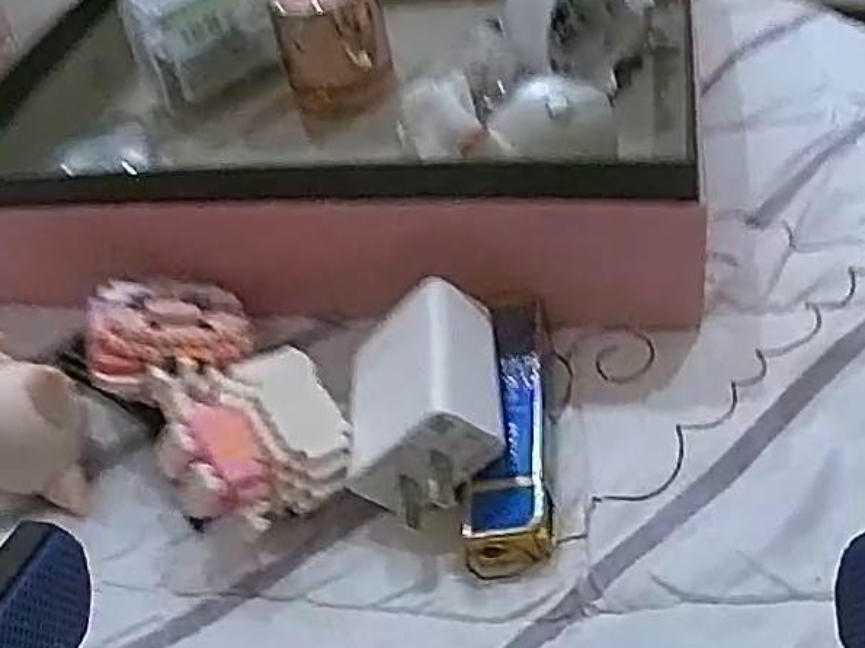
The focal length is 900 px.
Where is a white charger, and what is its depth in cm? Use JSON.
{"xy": [432, 404], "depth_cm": 21.1}
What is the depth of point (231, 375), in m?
0.23
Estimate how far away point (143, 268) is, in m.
0.29
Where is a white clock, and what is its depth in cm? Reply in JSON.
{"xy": [573, 5], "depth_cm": 33.1}
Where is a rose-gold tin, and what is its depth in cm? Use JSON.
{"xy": [333, 41], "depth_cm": 34.6}
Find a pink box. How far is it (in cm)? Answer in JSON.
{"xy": [330, 252], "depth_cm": 26.9}
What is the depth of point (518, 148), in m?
0.27
